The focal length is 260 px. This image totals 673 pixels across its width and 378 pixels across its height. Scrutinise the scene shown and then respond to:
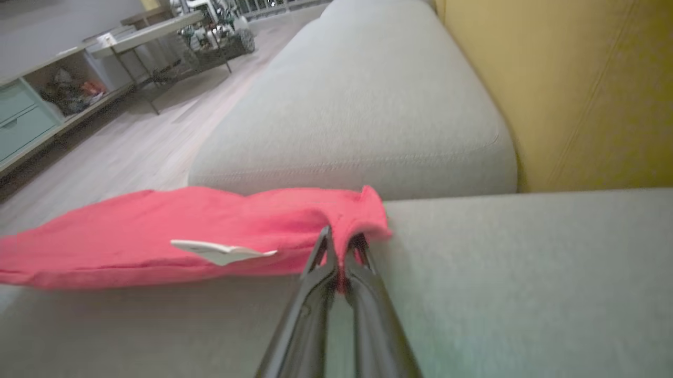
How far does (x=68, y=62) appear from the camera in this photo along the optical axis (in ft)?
5.965

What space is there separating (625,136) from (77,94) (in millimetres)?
2844

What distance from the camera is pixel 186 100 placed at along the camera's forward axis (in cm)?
192.4

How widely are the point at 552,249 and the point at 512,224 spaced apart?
0.035m

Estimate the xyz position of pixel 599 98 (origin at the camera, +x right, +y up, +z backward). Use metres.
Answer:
(0.266, 0.090, -0.253)

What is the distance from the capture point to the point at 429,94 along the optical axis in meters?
0.469

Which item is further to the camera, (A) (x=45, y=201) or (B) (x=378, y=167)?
(A) (x=45, y=201)

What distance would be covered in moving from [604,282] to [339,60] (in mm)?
663

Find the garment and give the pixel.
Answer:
(105, 237)

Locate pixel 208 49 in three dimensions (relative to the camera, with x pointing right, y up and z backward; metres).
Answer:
(-1.193, 1.291, -2.391)

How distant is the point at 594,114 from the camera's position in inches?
10.38

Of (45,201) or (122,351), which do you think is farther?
(45,201)

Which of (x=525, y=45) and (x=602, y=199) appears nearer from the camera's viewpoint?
(x=602, y=199)

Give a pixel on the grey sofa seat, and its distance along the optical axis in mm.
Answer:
[367, 105], 472 mm

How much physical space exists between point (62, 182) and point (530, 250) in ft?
6.880

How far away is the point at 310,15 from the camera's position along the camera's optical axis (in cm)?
304.2

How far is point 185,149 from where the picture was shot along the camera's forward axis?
1.337 metres

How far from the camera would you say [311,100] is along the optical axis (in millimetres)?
535

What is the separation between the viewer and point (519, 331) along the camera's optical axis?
0.162 metres

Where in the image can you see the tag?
[221,251]
